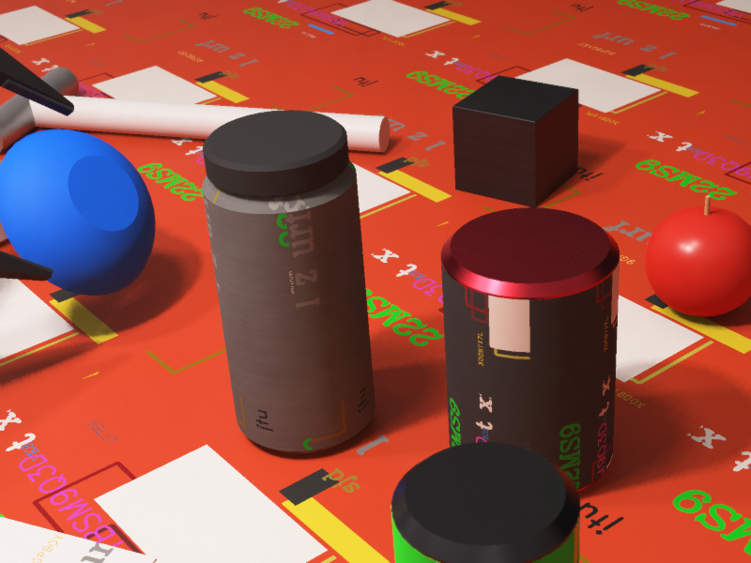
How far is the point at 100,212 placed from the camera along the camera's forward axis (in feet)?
2.182

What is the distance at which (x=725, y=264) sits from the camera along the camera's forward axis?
641mm

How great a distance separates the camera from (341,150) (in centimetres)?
53.5

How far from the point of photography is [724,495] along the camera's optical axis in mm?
550

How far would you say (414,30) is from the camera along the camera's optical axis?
43.32 inches

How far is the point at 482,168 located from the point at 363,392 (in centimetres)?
25.7

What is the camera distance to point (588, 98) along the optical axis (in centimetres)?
94.4

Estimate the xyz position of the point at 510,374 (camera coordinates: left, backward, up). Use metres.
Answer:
(-0.055, -0.519, -0.038)

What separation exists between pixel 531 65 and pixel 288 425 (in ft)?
1.698

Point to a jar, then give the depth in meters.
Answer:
(290,278), 0.541 meters

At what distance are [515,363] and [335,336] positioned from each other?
0.089 meters

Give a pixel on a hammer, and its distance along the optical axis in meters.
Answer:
(155, 117), 0.917 meters

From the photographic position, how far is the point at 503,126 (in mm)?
781

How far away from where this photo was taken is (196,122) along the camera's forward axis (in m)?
0.907

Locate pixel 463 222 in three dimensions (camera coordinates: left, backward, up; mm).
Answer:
(-54, -785, 36)

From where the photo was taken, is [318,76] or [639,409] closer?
[639,409]

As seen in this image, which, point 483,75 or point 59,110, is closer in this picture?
point 59,110

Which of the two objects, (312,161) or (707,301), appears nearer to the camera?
(312,161)

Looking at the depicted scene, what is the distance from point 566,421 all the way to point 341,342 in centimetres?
10.6
